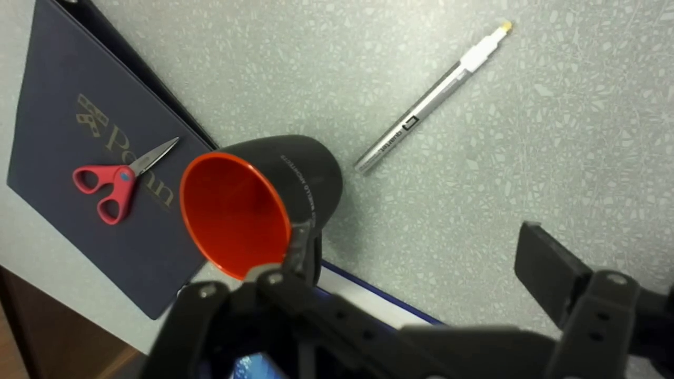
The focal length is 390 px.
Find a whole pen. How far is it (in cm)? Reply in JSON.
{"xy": [429, 102], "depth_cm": 24.2}
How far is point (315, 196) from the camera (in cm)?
24.4
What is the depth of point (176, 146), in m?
0.350
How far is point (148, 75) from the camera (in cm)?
34.6
